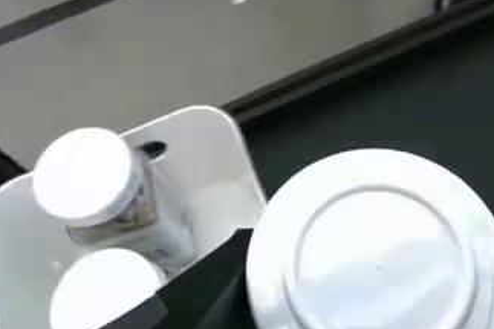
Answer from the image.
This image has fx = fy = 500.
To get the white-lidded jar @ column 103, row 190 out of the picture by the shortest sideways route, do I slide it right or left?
Left.
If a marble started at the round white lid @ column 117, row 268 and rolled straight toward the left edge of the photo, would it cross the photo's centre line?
No.
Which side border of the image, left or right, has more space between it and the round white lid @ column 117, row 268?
Right.
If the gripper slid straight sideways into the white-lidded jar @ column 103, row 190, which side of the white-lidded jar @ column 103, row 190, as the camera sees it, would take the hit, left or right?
Right.
